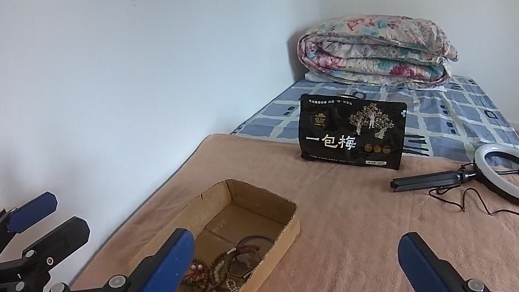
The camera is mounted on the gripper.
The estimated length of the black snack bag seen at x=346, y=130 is 0.235 m.
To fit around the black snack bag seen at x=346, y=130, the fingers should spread 0.146 m.
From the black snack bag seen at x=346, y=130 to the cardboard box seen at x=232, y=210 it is 0.291 m.
